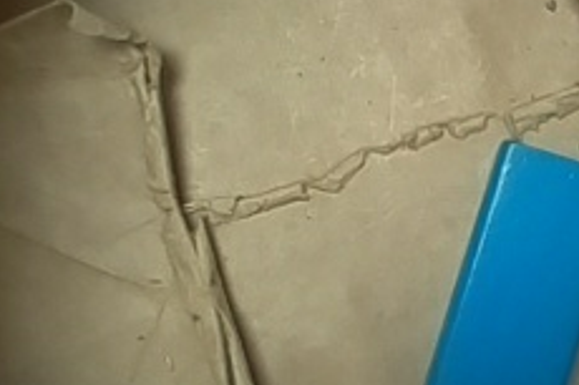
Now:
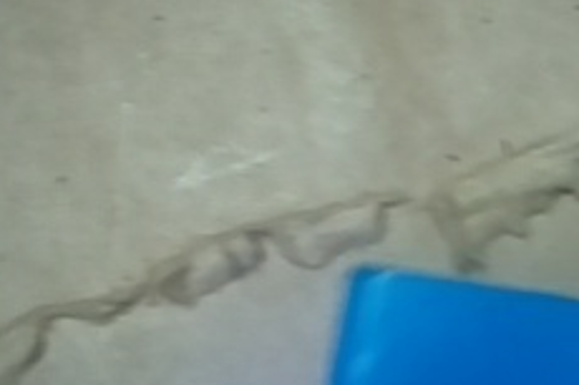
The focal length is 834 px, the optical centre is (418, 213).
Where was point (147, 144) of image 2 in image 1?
[401, 91]
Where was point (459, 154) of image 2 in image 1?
[515, 99]
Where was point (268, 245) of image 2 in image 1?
[444, 129]
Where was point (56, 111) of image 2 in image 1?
[368, 77]
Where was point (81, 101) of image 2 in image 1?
[377, 74]
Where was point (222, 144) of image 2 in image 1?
[428, 92]
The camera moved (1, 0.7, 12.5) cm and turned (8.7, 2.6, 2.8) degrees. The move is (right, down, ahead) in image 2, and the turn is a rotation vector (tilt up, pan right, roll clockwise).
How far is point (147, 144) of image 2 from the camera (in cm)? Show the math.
In image 1: (401, 91)
Lens distortion: small
With the camera's turn undone = (401, 91) rotated by (-8.7, -2.6, -2.8) degrees = (361, 220)
Shift in x = 361 - 147 = 214 px
Pixels from centre = 361 - 418 = -57 px
Depth = (focal length * move right - pixels from centre * move ahead) / shift = (834 * 1 - (-57) * 12.5) / 214 = (834 - (-712.5)) / 214 = 1546.5 / 214 = 7.2 cm
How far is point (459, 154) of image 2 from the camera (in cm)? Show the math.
In image 1: (515, 99)
Lens distortion: small
With the camera's turn undone = (515, 99) rotated by (-8.7, -2.6, -2.8) degrees = (474, 223)
Shift in y = 223 - 154 = 69 px
Pixels from centre = 223 - 213 = 10 px
Depth = (focal length * move down - pixels from centre * move ahead) / shift = (834 * 0.7 - 10 * 12.5) / 69 = (583.8 - 125) / 69 = 458.8 / 69 = 6.6 cm
